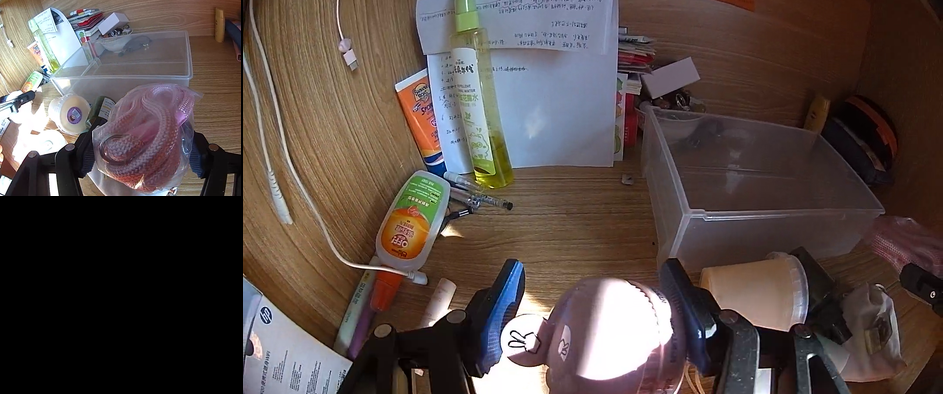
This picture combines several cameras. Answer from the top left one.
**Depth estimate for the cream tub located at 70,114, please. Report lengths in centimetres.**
21 centimetres.

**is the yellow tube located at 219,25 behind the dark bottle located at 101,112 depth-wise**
Yes.

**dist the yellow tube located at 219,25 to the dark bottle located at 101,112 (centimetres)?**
36 centimetres.

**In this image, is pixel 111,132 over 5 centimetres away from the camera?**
Yes.

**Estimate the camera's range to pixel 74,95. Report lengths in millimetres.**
214 millimetres.

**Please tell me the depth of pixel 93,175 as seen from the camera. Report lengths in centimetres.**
15 centimetres.

